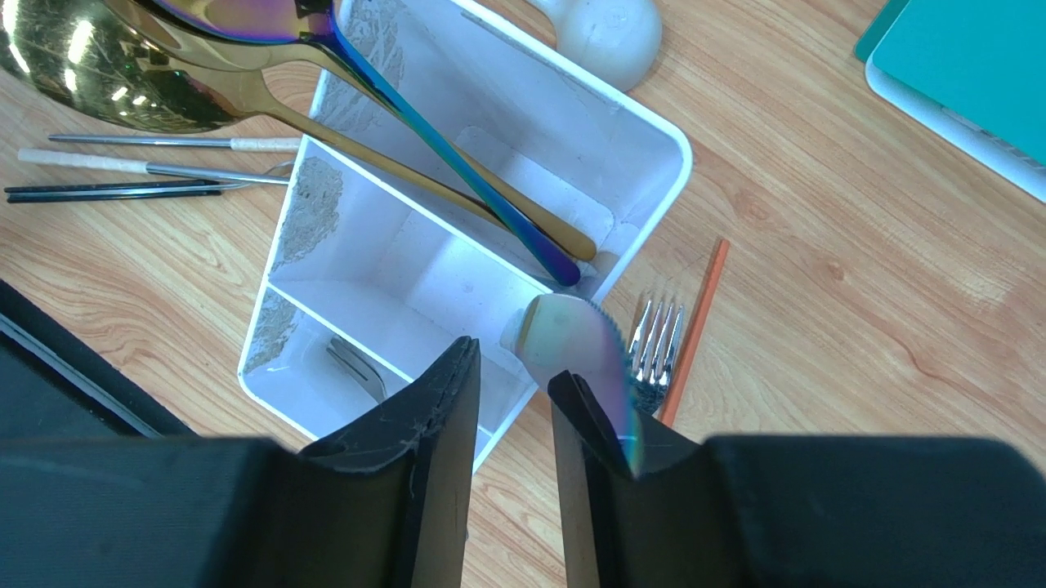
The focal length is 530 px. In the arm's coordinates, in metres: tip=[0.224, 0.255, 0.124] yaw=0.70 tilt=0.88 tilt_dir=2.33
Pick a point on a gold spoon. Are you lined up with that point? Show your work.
Gold spoon: pixel (110, 68)
Spot straight below the gripper: (534, 327)
Error right in the picture ≈ -0.092 m
Error up in the picture ≈ 0.071 m
Picture right, in the arm's axes = (cos(yaw), sin(yaw)) = (cos(0.70), sin(0.70)) = (0.765, 0.644)
Picture up, in the arm's axes = (-sin(yaw), cos(yaw)) = (-0.644, 0.765)
Move = error right × picture right + error up × picture up = -0.092 × (0.765, 0.644) + 0.071 × (-0.644, 0.765) = (-0.116, -0.005) m
Target = tip + move = (0.224, 0.255) + (-0.116, -0.005) = (0.108, 0.250) m
Length of the move = √((-0.116)² + (-0.005)²) = 0.116 m
Lined up (within 0.02 m)? 0.116 ≥ 0.02, so no
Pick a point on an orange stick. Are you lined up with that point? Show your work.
Orange stick: pixel (695, 324)
Spot straight below the gripper: (534, 327)
Error right in the picture ≈ 0.077 m
Error up in the picture ≈ 0.002 m
Picture right, in the arm's axes = (cos(yaw), sin(yaw)) = (cos(0.70), sin(0.70)) = (0.765, 0.644)
Picture up, in the arm's axes = (-sin(yaw), cos(yaw)) = (-0.644, 0.765)
Move = error right × picture right + error up × picture up = 0.077 × (0.765, 0.644) + 0.002 × (-0.644, 0.765) = (0.058, 0.051) m
Target = tip + move = (0.224, 0.255) + (0.058, 0.051) = (0.282, 0.306) m
Length of the move = √(0.058² + 0.051²) = 0.077 m
Lined up (within 0.02 m)? 0.077 ≥ 0.02, so no
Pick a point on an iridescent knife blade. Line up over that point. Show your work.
Iridescent knife blade: pixel (587, 358)
Spot straight below the gripper: (534, 327)
Error right in the picture ≈ 0.020 m
Error up in the picture ≈ 0.003 m
Picture right, in the arm's axes = (cos(yaw), sin(yaw)) = (cos(0.70), sin(0.70)) = (0.765, 0.644)
Picture up, in the arm's axes = (-sin(yaw), cos(yaw)) = (-0.644, 0.765)
Move = error right × picture right + error up × picture up = 0.020 × (0.765, 0.644) + 0.003 × (-0.644, 0.765) = (0.013, 0.015) m
Target = tip + move = (0.224, 0.255) + (0.013, 0.015) = (0.237, 0.270) m
Length of the move = √(0.013² + 0.015²) = 0.01985 m
Lined up before moving (within 0.02 m)? 0.01985 < 0.02, so yes
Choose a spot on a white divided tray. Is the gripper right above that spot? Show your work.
White divided tray: pixel (638, 135)
Spot straight below the gripper: (534, 327)
Error right in the picture ≈ 0.033 m
Error up in the picture ≈ 0.057 m
Picture right, in the arm's axes = (cos(yaw), sin(yaw)) = (cos(0.70), sin(0.70)) = (0.765, 0.644)
Picture up, in the arm's axes = (-sin(yaw), cos(yaw)) = (-0.644, 0.765)
Move = error right × picture right + error up × picture up = 0.033 × (0.765, 0.644) + 0.057 × (-0.644, 0.765) = (-0.011, 0.065) m
Target = tip + move = (0.224, 0.255) + (-0.011, 0.065) = (0.213, 0.320) m
Length of the move = √((-0.011)² + 0.065²) = 0.066 m
Lined up (within 0.02 m)? 0.066 ≥ 0.02, so no
